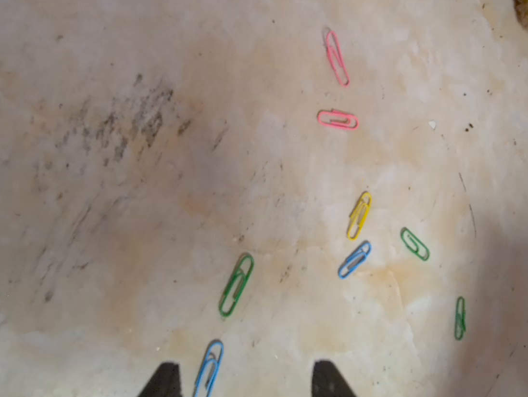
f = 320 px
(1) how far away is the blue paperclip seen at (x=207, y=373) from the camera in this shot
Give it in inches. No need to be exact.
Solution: ~6 in
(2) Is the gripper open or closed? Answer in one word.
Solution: Open
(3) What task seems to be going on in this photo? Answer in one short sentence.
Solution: The gripper seems to be about to pick up scattered paperclips.
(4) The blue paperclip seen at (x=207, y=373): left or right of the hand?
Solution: Left
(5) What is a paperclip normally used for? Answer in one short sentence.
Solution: It is used to hold sheets of paper together.
